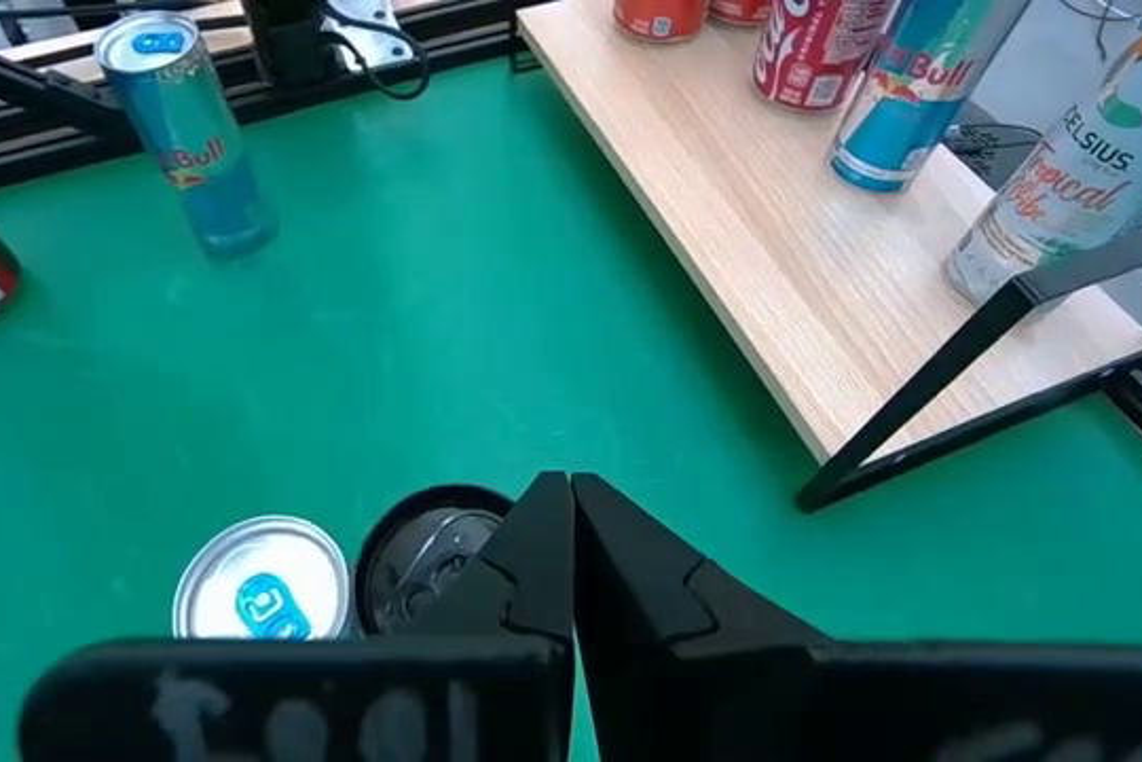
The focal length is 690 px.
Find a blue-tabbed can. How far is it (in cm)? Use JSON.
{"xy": [151, 49], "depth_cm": 34.4}
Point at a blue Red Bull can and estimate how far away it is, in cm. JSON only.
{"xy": [946, 34], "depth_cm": 33.0}
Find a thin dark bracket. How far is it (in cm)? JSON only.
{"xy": [846, 475], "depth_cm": 31.5}
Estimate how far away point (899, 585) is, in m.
0.338
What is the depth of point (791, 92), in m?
0.433
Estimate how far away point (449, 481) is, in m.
0.367
